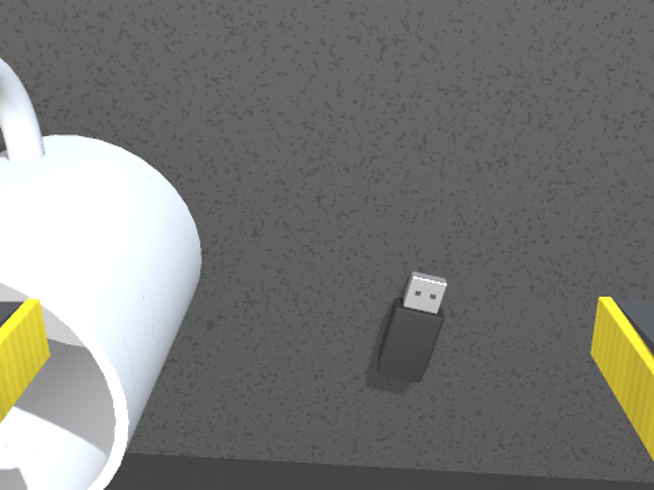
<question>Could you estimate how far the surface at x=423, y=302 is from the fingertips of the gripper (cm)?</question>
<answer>13.5 cm</answer>
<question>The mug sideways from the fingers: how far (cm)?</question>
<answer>left 6.3 cm</answer>
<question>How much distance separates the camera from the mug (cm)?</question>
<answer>17.1 cm</answer>
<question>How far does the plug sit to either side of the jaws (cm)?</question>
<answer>right 2.5 cm</answer>
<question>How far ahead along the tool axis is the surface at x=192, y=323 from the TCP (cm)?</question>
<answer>12.7 cm</answer>
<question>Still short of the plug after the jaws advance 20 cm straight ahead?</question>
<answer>no</answer>
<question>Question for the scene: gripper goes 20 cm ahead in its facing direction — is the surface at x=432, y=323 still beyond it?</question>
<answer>no</answer>
